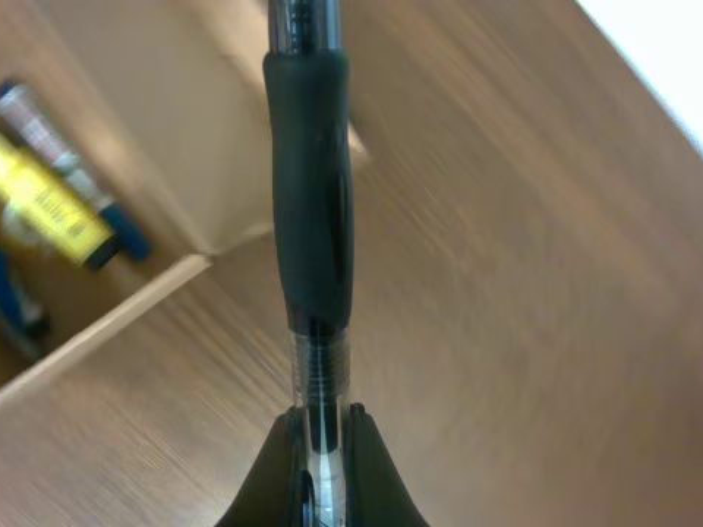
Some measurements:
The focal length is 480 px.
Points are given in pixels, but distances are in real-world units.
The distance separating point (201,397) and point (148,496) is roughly 7.5 centimetres.
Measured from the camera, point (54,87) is 31.0 centimetres away.
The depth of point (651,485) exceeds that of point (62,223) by 12.6 centimetres.
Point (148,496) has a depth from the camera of 31.5 centimetres.
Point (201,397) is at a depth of 32.6 centimetres.
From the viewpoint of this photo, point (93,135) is 31.5 centimetres away.
